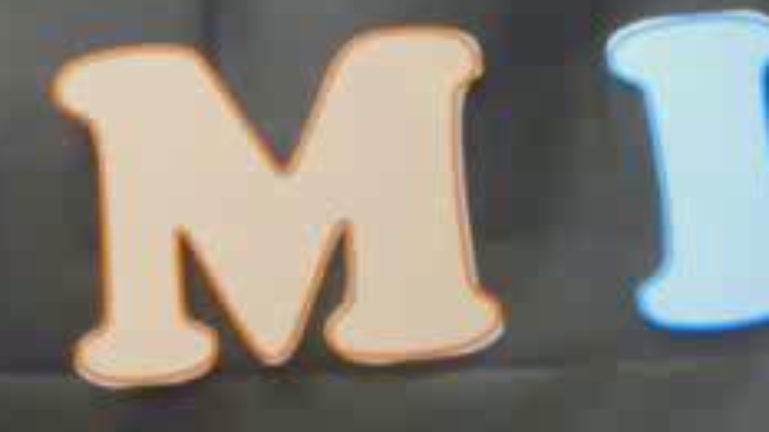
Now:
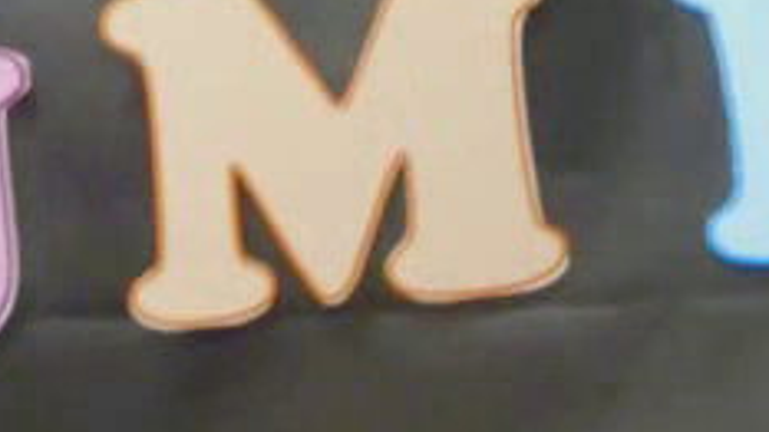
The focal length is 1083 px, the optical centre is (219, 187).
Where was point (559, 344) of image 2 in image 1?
[493, 405]
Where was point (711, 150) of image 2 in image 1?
[643, 220]
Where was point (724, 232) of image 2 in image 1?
[654, 299]
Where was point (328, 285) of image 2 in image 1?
[269, 345]
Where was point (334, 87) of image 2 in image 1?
[279, 154]
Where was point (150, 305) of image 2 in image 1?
[94, 361]
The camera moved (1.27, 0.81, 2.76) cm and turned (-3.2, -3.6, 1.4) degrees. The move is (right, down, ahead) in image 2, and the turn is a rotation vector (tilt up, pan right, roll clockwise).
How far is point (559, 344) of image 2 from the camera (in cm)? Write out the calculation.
In image 1: (493, 405)
Lens distortion: too large to triangulate
Estimated depth ≈ 87.0 cm
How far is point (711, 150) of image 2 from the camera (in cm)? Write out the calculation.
In image 1: (643, 220)
Lens distortion: too large to triangulate
Estimated depth ≈ 86.7 cm
